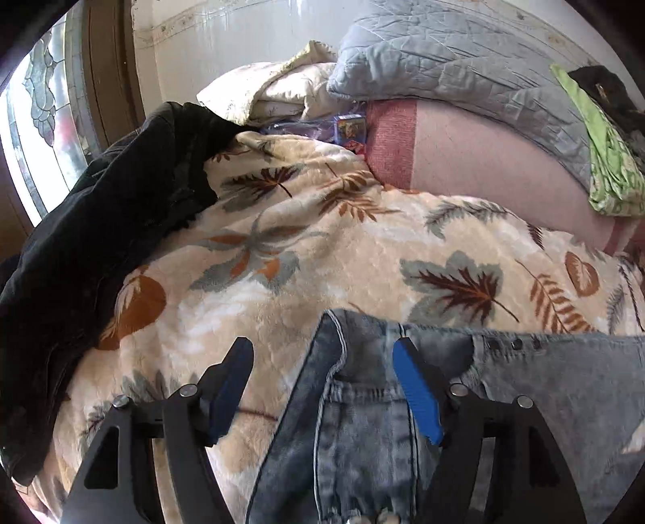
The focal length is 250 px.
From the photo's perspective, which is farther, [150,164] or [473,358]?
[150,164]

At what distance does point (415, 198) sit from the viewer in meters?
0.394

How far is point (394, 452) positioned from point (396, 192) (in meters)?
0.391

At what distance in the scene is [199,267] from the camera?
0.816 feet

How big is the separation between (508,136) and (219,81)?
63.4 cm

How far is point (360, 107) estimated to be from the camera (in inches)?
15.42

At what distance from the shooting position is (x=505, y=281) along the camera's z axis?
0.256 metres

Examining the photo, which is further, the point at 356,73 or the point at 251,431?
the point at 356,73

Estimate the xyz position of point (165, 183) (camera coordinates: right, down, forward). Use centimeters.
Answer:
(-22.6, -13.6, 28.8)

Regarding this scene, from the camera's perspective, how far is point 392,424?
0.467 ft

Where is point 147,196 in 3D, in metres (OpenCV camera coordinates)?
(-0.231, -0.107, 0.256)

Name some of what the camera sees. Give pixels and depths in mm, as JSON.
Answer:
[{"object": "folded sheets", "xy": [274, 93], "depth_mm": 374}, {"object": "blanket", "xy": [322, 250], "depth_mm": 277}]

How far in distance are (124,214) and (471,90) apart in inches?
22.52

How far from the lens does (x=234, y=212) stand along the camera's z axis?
0.336 m

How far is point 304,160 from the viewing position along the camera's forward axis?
0.395 m

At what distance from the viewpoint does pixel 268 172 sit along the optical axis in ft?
1.258

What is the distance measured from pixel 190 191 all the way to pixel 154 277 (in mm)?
174
